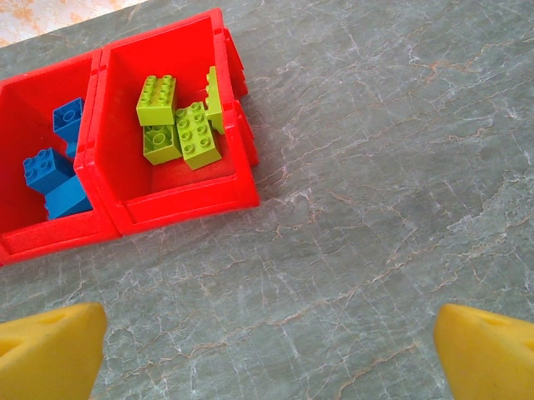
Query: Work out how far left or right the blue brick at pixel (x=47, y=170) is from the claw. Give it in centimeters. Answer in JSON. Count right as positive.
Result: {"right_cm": -21.3}
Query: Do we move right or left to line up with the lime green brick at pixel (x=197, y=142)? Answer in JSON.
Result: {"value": "left"}
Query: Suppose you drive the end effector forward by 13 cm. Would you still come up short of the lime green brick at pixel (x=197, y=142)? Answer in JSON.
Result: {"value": true}
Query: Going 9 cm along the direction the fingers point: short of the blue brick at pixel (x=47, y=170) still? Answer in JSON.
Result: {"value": true}
